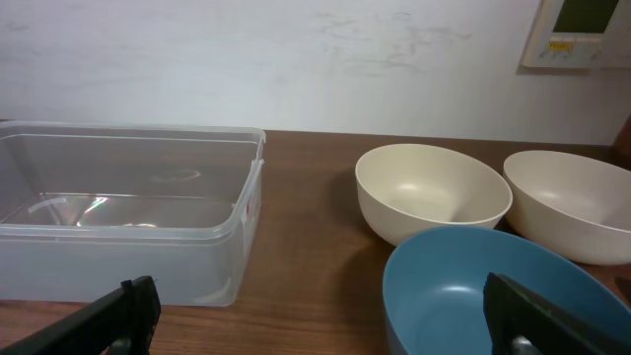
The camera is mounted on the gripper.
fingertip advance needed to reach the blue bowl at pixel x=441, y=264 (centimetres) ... 15.7
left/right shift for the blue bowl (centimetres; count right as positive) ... 11.5
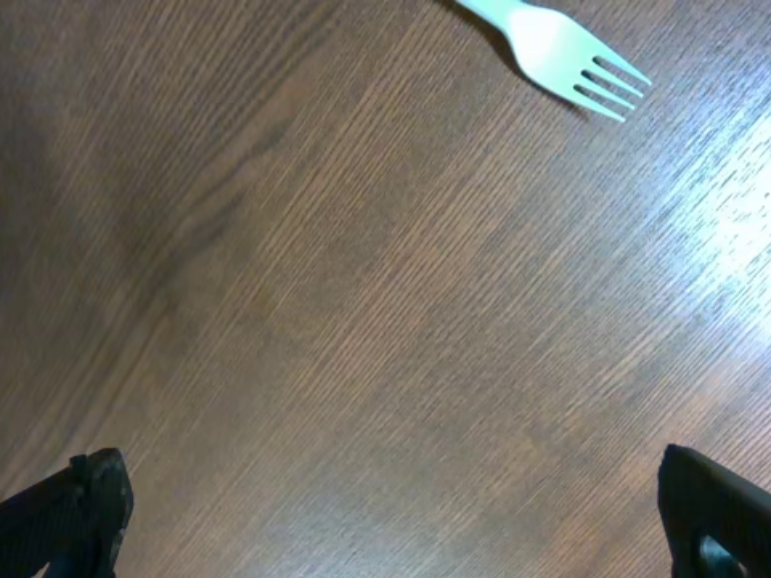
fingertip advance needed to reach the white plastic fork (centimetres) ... 15.4
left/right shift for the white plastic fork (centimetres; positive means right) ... 6.9
